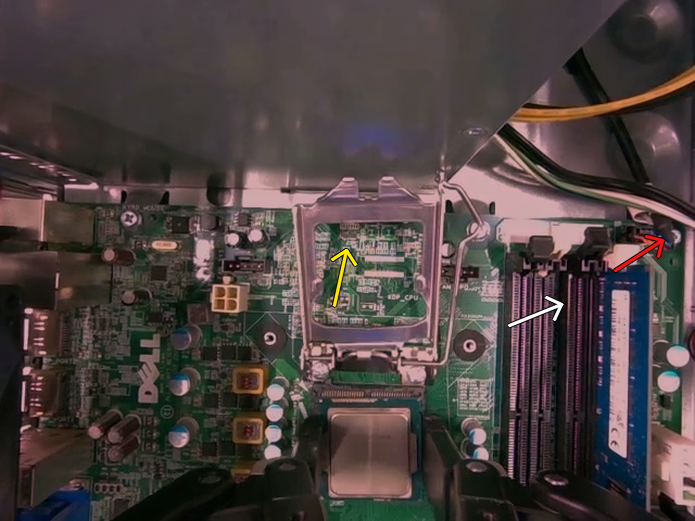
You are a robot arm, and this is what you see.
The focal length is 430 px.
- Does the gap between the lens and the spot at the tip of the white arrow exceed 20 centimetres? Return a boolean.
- False
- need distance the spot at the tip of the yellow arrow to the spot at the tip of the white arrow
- 8.2 centimetres
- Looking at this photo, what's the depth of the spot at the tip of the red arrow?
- 15.0 centimetres
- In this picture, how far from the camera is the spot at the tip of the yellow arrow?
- 16.4 centimetres
